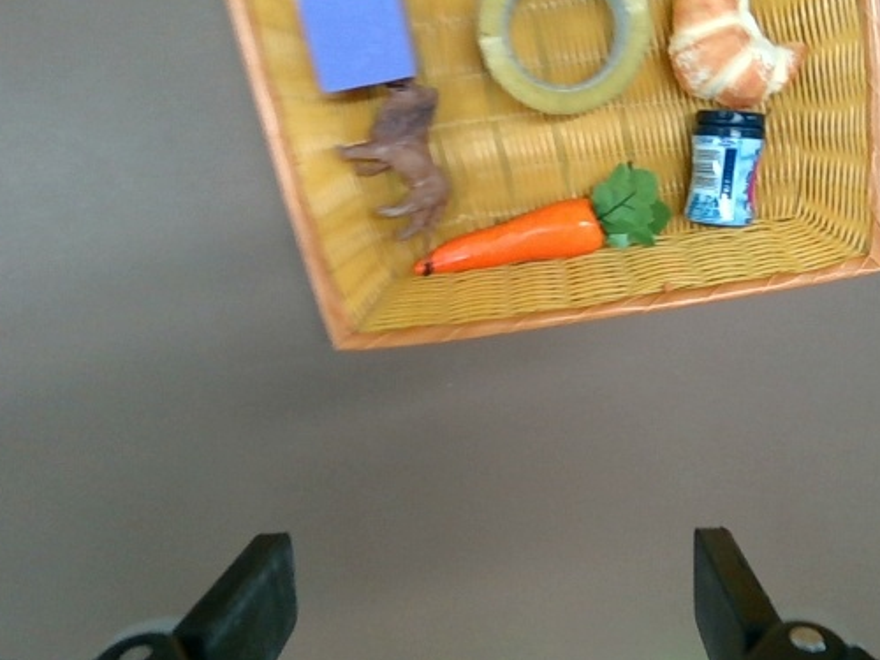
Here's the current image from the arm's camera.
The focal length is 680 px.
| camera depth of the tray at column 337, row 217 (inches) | 18.7 |
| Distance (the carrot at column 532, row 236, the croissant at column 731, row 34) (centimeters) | 18.8 |
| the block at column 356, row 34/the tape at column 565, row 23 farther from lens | tape |
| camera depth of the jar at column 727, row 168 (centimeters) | 46.0 |
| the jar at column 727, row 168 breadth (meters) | 0.042 |
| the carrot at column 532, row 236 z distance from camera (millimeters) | 490 |
